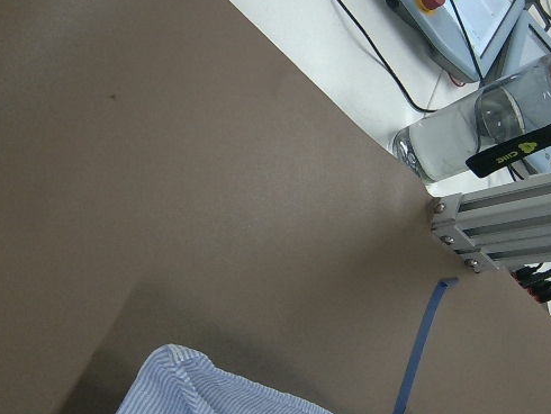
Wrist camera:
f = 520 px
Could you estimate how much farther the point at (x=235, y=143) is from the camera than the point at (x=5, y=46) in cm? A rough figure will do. Approximately 7 cm.
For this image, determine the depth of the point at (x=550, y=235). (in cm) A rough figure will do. Approximately 37 cm.
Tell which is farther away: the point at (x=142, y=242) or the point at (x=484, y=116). The point at (x=484, y=116).
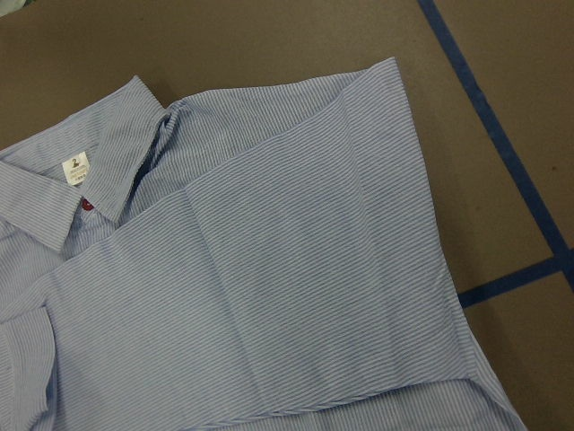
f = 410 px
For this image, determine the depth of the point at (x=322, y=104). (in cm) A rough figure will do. Approximately 32 cm.
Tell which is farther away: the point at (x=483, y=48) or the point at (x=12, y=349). The point at (x=12, y=349).
